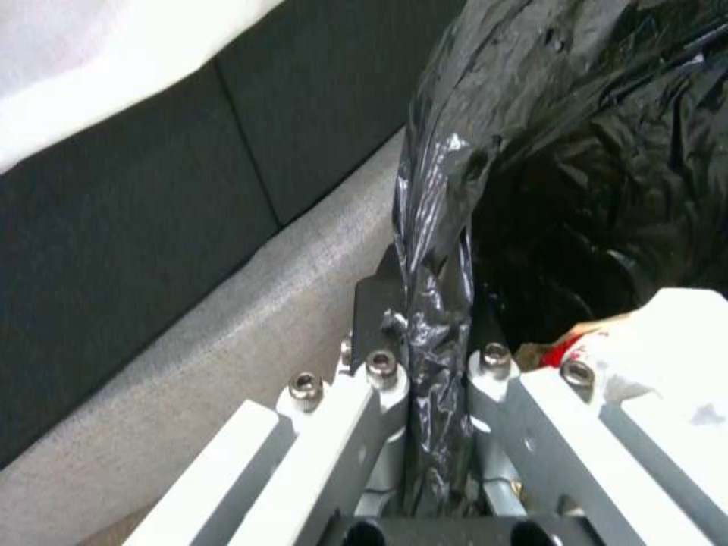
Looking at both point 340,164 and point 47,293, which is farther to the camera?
point 340,164

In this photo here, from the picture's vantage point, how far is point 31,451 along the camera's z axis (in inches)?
8.34

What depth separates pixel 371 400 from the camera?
8.4 cm

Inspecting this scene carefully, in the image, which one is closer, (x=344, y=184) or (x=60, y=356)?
(x=60, y=356)

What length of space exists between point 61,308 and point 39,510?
0.448ft

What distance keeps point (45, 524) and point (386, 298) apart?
294mm

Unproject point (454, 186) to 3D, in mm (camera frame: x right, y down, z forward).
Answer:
(24, -18, 98)

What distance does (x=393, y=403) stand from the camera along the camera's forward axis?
0.09m

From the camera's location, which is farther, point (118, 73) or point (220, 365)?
point (220, 365)

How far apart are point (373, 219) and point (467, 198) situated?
160mm

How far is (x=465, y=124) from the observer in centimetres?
9.9

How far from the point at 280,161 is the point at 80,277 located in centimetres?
11.2

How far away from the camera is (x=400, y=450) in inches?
3.82

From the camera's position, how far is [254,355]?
0.823ft

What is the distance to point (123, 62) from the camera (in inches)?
5.45

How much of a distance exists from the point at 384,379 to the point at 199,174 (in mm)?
154

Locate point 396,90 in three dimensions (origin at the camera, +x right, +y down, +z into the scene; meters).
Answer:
(0.023, -0.093, 0.243)

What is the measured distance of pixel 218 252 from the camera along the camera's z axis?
21.8 centimetres

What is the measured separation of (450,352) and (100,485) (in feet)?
0.91

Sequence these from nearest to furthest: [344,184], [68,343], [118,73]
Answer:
[118,73] → [68,343] → [344,184]

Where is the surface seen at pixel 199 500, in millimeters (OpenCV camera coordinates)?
(-29, 29, 64)

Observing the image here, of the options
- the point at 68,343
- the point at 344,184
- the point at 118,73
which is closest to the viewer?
the point at 118,73

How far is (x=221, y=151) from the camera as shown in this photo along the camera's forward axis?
0.662 feet
